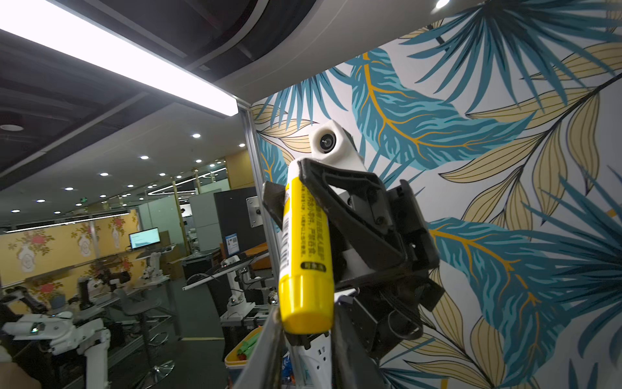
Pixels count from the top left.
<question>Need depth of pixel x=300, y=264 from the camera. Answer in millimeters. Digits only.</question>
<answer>91</answer>
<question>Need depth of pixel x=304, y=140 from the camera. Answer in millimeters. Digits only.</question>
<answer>699</answer>
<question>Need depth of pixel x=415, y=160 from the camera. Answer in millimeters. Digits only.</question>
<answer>605</answer>
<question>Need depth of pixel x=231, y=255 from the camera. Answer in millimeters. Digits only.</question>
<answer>801</answer>
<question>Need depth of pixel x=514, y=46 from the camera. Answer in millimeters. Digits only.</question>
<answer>517</answer>
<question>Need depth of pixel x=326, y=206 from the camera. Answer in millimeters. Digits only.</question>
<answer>113</answer>
